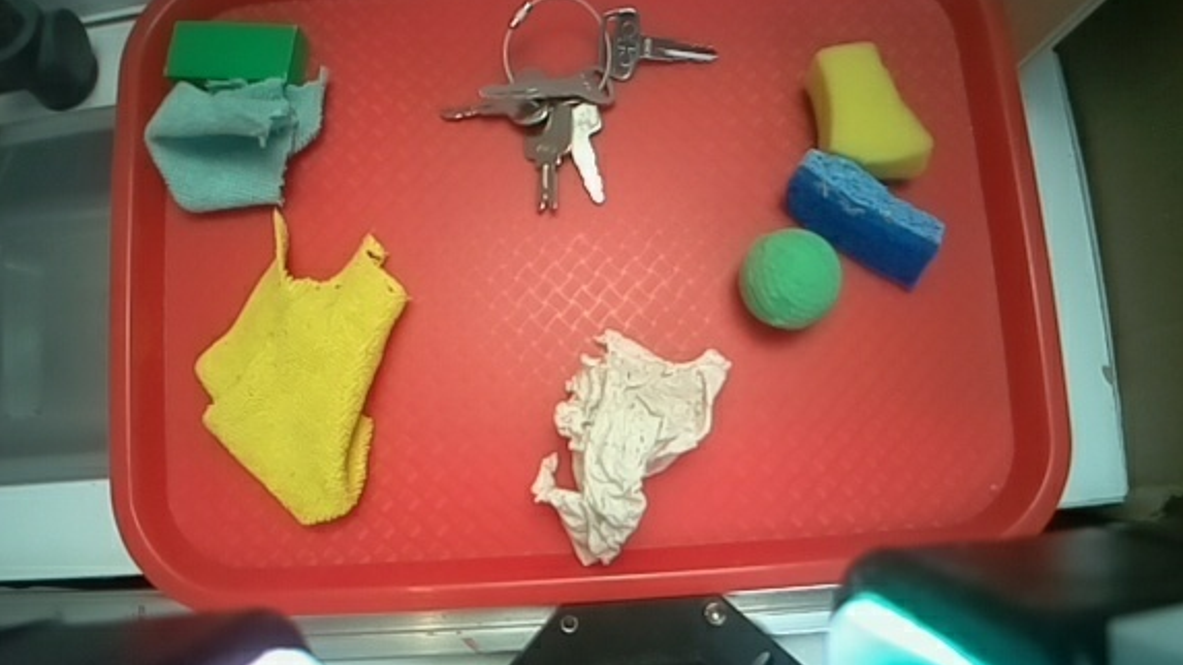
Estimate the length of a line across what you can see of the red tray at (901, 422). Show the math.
Physical size ≈ 40.3 cm
Edges: (115, 291), (1040, 234)
Apparent size = √((1040 − 115)² + (291 − 234)²) = 927 px
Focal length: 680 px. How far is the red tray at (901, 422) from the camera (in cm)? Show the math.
Depth = focal length × physical size ÷ apparent size = 680 × 40.3 ÷ 927 = 29.6 cm
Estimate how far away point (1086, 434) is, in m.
0.301
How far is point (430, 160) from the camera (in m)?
0.305
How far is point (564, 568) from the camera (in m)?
0.280
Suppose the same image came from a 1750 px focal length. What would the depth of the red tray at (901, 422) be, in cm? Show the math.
Depth = focal length × physical size ÷ apparent size = 1750 × 40.3 ÷ 927 = 76.1 cm
